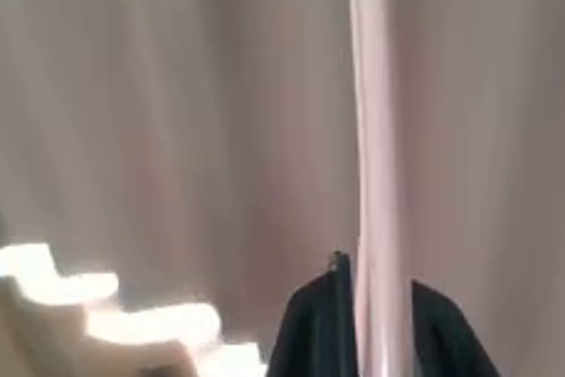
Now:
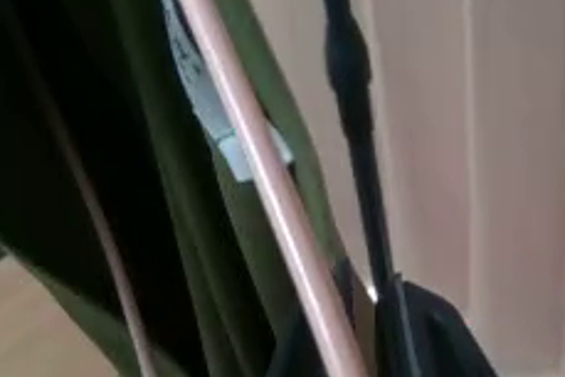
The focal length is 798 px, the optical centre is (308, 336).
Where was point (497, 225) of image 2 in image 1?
[82, 152]
